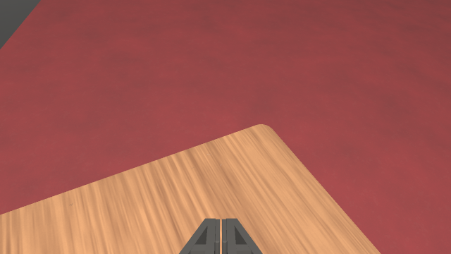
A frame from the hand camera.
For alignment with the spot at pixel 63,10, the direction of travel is left.
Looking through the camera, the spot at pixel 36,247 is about 0.160 metres away.
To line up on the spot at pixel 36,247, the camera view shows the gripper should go down.
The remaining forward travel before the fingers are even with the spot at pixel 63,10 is 0.306 metres.
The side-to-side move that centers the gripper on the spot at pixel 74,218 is 0.098 metres left.
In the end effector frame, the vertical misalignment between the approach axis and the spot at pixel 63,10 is 0.144 metres up.
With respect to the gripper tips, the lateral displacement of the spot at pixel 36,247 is 0.113 metres left.
